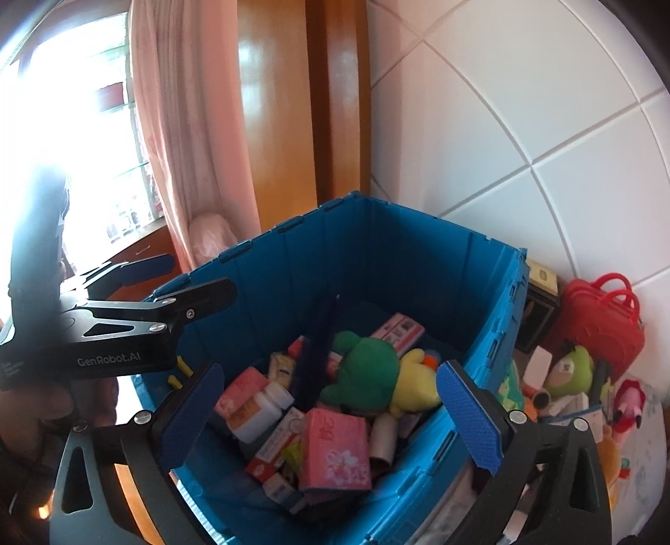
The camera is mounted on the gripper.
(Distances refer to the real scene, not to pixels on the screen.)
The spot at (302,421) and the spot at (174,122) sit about 128.3 cm from each other.
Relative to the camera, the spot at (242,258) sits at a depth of 40.9 cm.
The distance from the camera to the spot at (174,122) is 90.2 cm.
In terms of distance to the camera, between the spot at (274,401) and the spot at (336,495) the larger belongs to the spot at (274,401).
